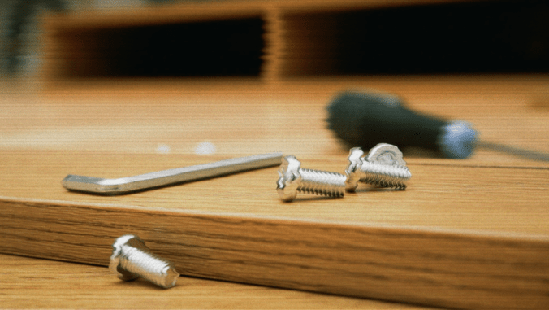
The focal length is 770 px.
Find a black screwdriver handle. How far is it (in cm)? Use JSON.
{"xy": [395, 125], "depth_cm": 35.4}
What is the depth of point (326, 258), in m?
0.212
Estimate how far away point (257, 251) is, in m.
0.218
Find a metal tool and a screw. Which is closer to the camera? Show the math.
Metal tool: at (169, 175), depth: about 25.9 cm
Screw: at (140, 263), depth: about 21.3 cm
Compare the depths: 21.3 < 25.9
Closer: screw
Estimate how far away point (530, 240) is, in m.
0.199
